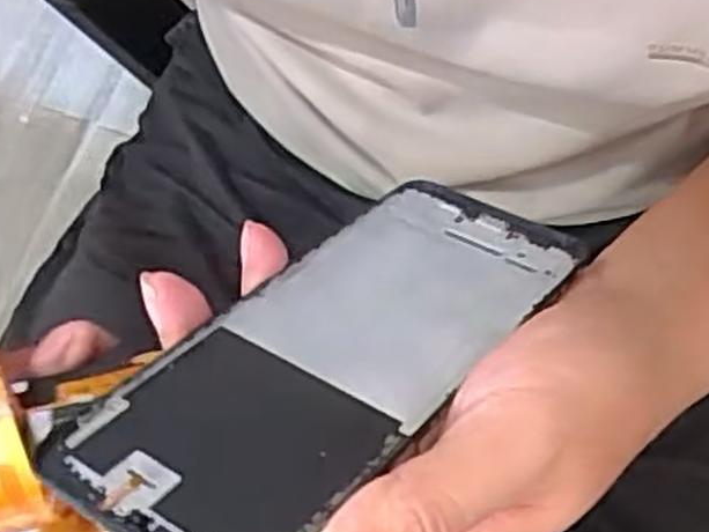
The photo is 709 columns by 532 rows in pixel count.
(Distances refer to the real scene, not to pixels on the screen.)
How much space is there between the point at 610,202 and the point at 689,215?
9.6cm

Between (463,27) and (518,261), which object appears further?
(463,27)

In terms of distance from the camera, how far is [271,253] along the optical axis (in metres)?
0.281

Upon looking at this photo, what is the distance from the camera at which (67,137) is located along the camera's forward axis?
45.73 inches

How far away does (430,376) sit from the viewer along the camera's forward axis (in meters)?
0.250

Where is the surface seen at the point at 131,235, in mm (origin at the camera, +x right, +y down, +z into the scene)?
(-116, -16, 511)

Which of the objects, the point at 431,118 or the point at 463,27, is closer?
the point at 463,27

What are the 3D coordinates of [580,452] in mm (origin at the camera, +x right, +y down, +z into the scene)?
(59, 48, 232)

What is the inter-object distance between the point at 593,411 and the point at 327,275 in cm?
9.5

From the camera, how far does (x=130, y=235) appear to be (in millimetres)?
512

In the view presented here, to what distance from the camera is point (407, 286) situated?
285 mm

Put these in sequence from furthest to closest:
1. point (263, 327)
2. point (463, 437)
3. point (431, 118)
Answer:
1. point (431, 118)
2. point (263, 327)
3. point (463, 437)

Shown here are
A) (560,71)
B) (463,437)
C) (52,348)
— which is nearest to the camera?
(463,437)

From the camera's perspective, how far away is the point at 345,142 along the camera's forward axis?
0.420 metres

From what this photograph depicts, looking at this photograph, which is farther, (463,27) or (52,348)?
(463,27)

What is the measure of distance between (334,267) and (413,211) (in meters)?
0.041

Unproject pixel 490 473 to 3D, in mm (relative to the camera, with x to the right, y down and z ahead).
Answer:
(33, 50, 219)

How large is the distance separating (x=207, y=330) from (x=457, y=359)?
0.071 metres

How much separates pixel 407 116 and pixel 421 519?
229mm

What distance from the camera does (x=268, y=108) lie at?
45.3 centimetres

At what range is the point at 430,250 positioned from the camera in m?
0.300

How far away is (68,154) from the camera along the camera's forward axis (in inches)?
45.58

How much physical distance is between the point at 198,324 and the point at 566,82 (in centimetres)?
16.9
